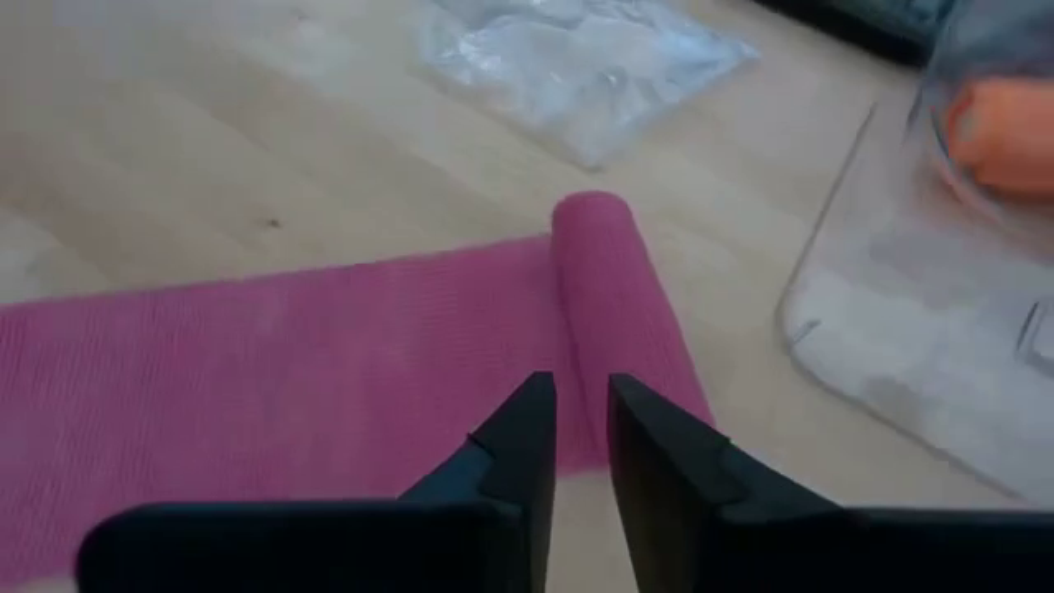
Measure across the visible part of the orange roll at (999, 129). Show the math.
True size: about 5.7 cm
Opposite edges: (999, 78), (999, 193)
Size in pixels = 193 - 78 = 115 px
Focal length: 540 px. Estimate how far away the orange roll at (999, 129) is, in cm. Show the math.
Depth = focal length * true size / size in pixels = 540 * 5.7 / 115 = 26.8 cm
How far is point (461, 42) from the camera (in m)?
0.31
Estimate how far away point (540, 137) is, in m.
0.27
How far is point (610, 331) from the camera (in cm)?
18.5
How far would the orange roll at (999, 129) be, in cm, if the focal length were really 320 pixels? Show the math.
Depth = focal length * true size / size in pixels = 320 * 5.7 / 115 = 15.9 cm
